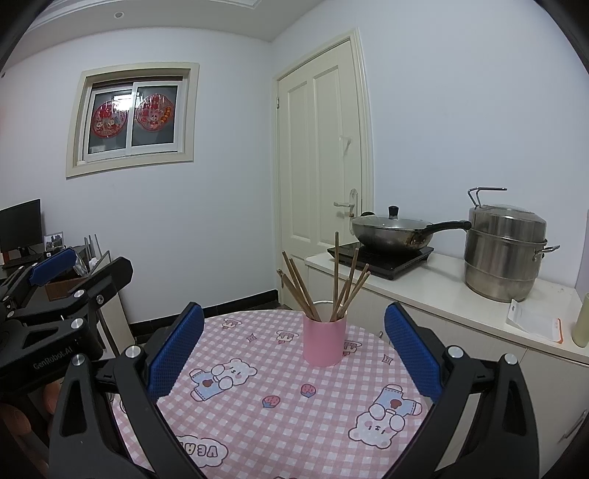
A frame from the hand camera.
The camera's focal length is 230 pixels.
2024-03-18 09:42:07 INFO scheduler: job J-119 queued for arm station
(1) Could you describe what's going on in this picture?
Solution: A gripper with black arms and blue pads reaches toward a table covered with a checked cloth printed with cartoon animals, where a pink container holds several wooden sticks. Behind it are a pale counter with cookware, a cream door and a small window high on a white wall.
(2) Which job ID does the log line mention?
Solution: J-119
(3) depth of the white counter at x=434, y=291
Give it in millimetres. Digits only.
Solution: 523
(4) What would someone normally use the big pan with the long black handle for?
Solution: Frying or stir-frying food
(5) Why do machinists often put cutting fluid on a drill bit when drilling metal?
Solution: It cools and lubricates the bit, so it cuts more smoothly and stays sharp longer.
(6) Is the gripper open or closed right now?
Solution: The gripper is open, with a wide gap between its two fingers.
